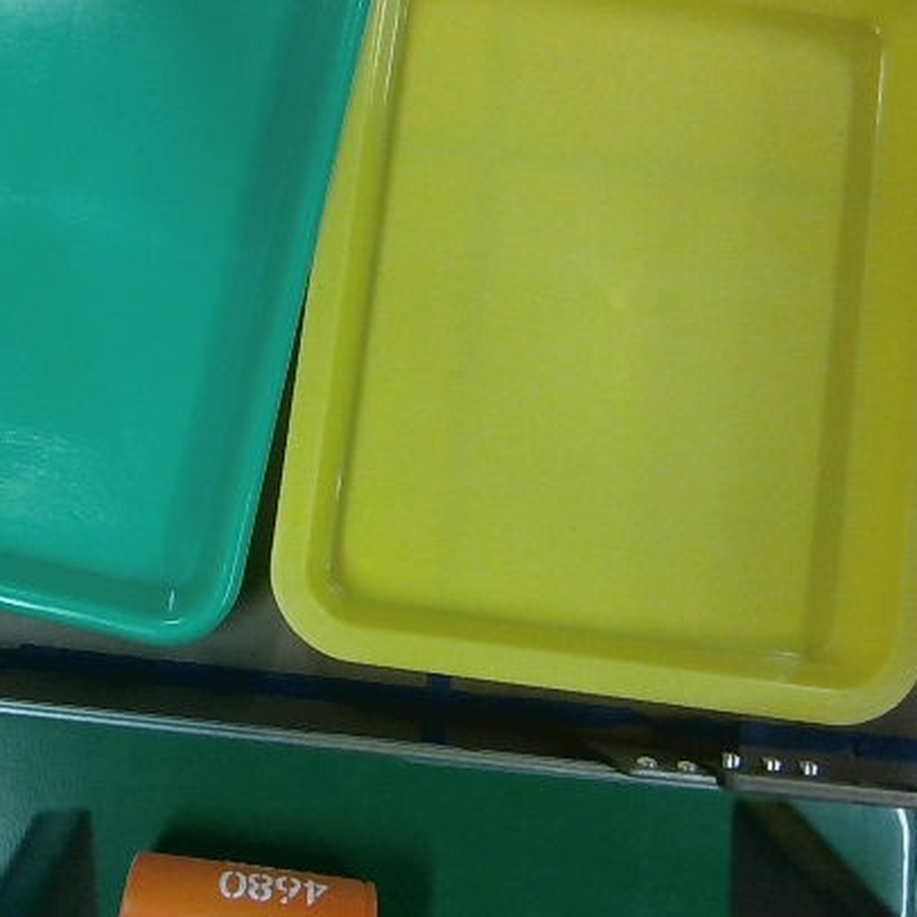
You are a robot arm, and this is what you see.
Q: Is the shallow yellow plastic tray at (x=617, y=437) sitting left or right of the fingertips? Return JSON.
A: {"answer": "right"}
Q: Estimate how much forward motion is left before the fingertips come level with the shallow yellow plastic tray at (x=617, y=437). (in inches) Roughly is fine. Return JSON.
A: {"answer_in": 11}
